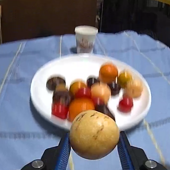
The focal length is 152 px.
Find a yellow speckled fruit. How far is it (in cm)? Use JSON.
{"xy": [94, 134], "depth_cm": 9.7}
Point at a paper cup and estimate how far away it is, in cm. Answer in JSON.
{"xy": [86, 42], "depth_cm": 44.6}
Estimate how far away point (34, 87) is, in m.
0.289
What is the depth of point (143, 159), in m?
0.085
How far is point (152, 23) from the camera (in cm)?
128.5
